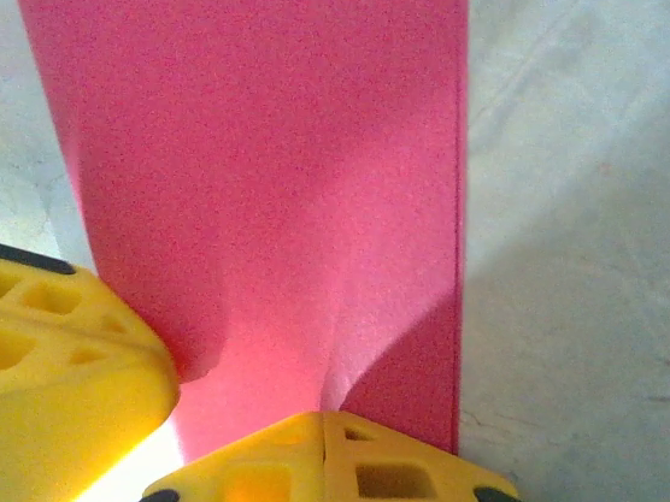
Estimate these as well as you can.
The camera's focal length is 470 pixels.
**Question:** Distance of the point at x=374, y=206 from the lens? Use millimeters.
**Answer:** 68 mm.

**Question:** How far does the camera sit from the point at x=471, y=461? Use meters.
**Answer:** 0.072 m.

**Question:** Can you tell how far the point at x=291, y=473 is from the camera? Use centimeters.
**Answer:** 6.8 cm.

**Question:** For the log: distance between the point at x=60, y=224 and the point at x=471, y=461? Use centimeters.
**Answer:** 14.4 cm.

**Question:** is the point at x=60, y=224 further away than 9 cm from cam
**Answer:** Yep.

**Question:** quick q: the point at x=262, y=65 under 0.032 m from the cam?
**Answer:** Nope.

